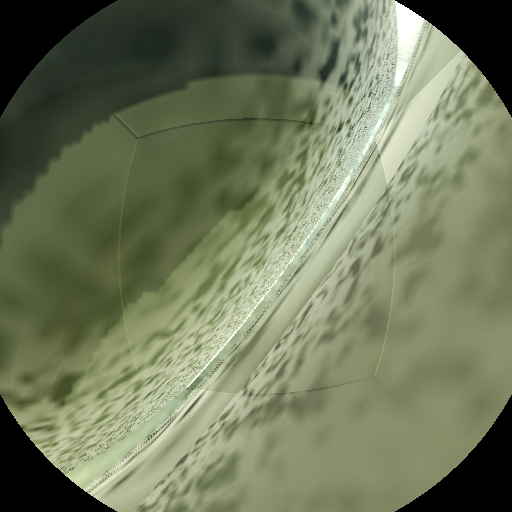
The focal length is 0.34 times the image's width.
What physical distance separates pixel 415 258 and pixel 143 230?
0.15 m

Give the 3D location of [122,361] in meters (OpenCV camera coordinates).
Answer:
(-0.109, 0.086, 0.095)

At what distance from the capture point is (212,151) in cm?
6.7

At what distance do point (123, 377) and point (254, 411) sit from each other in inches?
5.38

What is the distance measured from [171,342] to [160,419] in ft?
3.34

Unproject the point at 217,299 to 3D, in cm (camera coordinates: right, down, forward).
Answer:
(-5.4, 6.1, 23.5)

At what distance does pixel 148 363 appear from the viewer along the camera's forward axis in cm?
14.6

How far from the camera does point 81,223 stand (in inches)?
1.37

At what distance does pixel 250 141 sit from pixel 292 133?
0.179 ft

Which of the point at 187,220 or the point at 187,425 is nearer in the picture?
the point at 187,425

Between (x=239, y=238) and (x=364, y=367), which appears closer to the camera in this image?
(x=364, y=367)

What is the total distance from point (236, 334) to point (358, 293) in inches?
61.21

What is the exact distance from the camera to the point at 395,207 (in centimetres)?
15.3

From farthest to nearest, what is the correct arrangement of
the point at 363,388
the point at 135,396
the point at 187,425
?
the point at 135,396, the point at 363,388, the point at 187,425

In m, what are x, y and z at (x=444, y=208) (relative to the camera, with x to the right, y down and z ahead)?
(0.118, -0.030, 0.061)

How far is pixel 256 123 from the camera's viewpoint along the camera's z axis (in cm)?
7.5

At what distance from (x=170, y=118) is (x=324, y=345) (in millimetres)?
174

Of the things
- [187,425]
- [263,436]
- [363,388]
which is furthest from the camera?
[263,436]

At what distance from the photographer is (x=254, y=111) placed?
0.221 feet

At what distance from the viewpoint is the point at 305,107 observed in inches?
3.86

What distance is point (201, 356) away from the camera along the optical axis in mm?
516

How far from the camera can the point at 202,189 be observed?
0.261 ft

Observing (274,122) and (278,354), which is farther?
(278,354)
